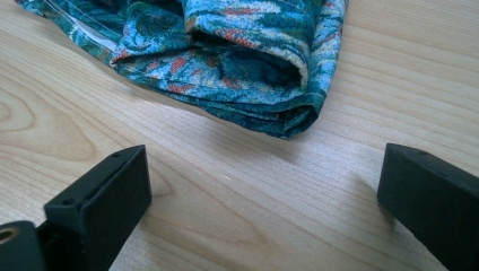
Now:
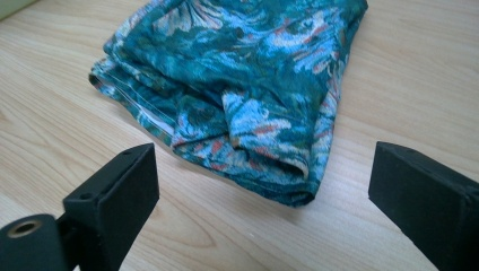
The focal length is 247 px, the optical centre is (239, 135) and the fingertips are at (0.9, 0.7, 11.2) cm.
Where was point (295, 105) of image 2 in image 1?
out of view
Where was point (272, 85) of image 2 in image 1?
out of view
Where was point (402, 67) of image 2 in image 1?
out of view
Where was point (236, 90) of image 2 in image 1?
out of view
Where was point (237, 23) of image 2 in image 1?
out of view
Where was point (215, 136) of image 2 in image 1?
[176, 49]
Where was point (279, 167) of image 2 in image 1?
[265, 82]
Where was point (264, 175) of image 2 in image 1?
[244, 94]
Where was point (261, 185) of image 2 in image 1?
[240, 110]
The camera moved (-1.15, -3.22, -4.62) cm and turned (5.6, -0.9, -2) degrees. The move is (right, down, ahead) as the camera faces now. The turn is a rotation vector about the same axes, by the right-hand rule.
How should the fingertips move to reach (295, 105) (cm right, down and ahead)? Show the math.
In image 1: out of view, so can't triangulate
Estimated depth ≈ 16.3 cm
Right of the camera = (x - centre x) · depth / focal length = (295 - 239) · 16.3 / 247 = 3.7 cm
Down from the camera = (y - centre y) · depth / focal length = (105 - 135) · 16.3 / 247 = -2.0 cm
From the fingertips = (right, down, depth) - fingertips = (3.7, -2.0, 16.3) - (0.9, 0.7, 11.2) = (2.8, -2.7, 5.1) cm
If I closed now, would that point be between the fingertips? no
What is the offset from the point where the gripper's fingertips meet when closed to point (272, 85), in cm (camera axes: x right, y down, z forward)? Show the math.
In image 1: out of view, so can't triangulate
Estimated depth ≈ 17.4 cm
Right of the camera = (x - centre x) · depth / focal length = (272 - 239) · 17.4 / 247 = 2.3 cm
Down from the camera = (y - centre y) · depth / focal length = (85 - 135) · 17.4 / 247 = -3.5 cm
From the fingertips = (right, down, depth) - fingertips = (2.3, -3.5, 17.4) - (0.9, 0.7, 11.2) = (1.4, -4.2, 6.2) cm
If I closed now, would that point be between the fingertips? no
